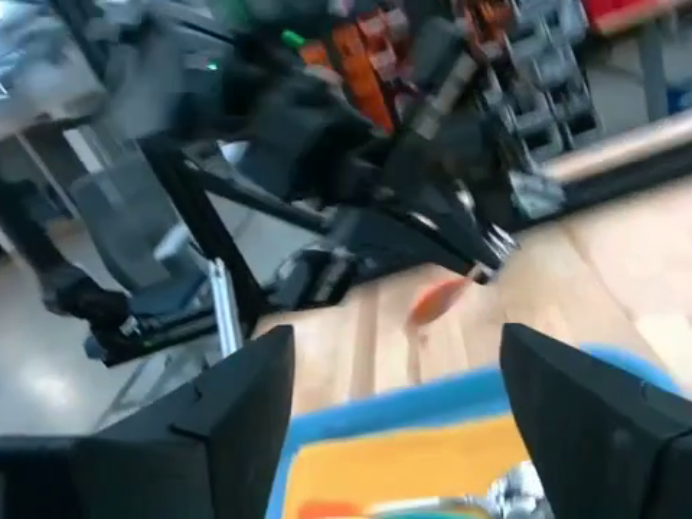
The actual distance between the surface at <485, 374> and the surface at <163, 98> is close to 308 mm.
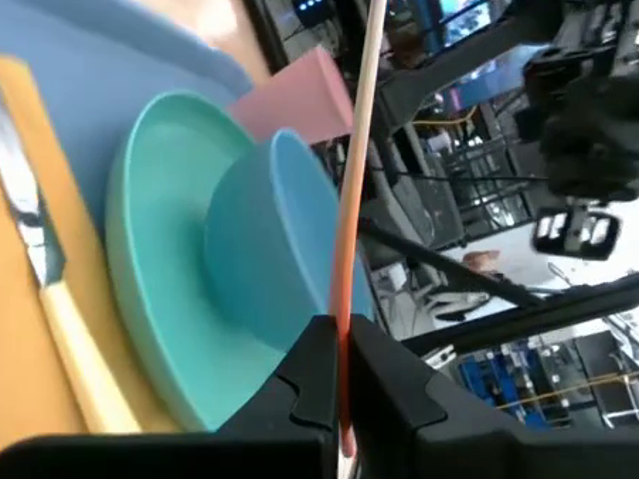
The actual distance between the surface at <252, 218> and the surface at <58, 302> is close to 105 mm.
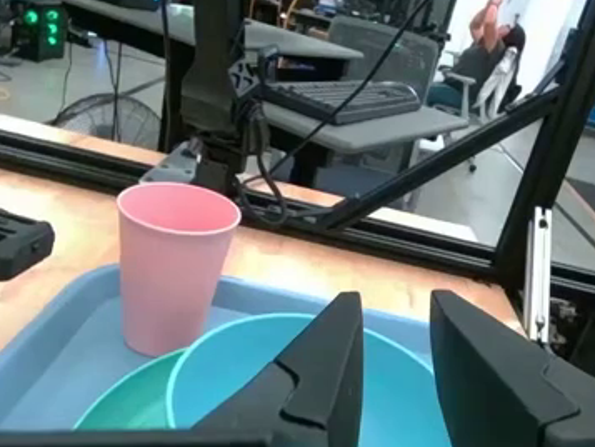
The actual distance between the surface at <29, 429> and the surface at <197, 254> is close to 138 mm.
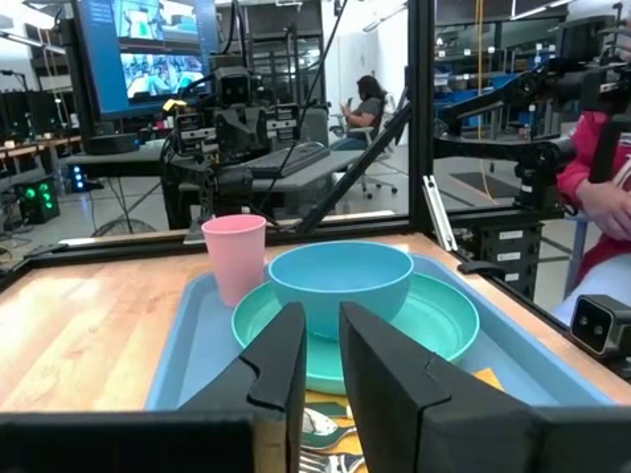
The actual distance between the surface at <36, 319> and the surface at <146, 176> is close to 710 mm.
